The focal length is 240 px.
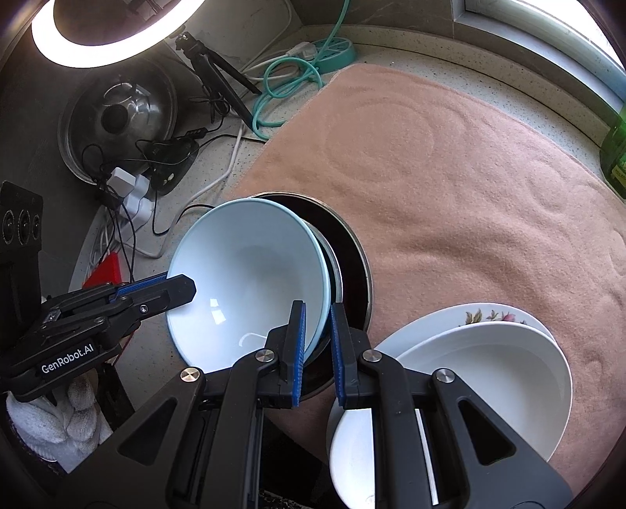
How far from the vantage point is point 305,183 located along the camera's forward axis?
0.813 ft

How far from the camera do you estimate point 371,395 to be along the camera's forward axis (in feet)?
0.208

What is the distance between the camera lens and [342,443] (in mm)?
114

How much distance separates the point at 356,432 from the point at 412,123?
0.289 m

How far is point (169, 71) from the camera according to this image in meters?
0.351

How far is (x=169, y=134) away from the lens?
0.439 m

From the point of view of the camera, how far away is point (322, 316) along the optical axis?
11.0 centimetres

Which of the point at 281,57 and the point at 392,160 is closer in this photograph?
the point at 392,160

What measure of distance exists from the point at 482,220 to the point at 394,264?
90 millimetres

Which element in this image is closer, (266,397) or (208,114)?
(266,397)

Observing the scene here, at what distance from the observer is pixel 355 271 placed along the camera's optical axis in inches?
5.24

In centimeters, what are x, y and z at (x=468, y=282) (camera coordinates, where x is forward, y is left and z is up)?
(16.7, -12.6, -2.9)

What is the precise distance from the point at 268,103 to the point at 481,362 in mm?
466

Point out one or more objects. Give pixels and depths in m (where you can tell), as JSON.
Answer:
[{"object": "ring light", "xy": [105, 35]}, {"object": "steel bowl", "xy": [333, 262]}, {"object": "dark round pan", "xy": [352, 250], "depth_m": 0.135}, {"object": "pink towel", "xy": [449, 176], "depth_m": 0.195}, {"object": "light blue bowl", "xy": [243, 282], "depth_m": 0.164}, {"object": "pot lid", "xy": [117, 114]}]

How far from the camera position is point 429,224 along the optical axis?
18.9 cm

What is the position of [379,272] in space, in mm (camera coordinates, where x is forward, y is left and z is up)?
(195, -54, -20)

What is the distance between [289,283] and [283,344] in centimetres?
6.2

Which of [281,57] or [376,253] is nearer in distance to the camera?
[376,253]
